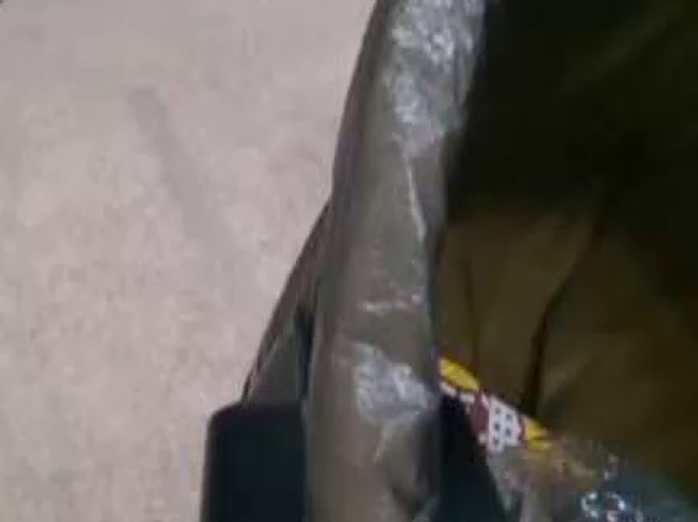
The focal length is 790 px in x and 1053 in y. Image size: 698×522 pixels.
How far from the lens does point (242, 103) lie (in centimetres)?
121.0

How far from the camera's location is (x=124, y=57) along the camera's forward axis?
1.261 metres

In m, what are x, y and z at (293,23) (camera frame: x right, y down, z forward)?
(-0.102, -0.313, 1.429)

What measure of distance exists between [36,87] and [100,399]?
0.542 metres

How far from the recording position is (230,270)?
0.932 m

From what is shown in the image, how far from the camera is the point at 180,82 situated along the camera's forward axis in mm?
1226

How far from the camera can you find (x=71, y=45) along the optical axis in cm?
126.5

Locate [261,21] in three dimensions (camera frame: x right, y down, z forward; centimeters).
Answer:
(-15.7, -31.3, 141.3)

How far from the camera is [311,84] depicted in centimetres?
128.0

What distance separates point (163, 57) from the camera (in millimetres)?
1278

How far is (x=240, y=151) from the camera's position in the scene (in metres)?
1.114

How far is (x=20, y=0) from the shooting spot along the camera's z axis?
4.435 ft

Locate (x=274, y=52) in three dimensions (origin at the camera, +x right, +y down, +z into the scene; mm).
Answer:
(-128, -259, 1338)
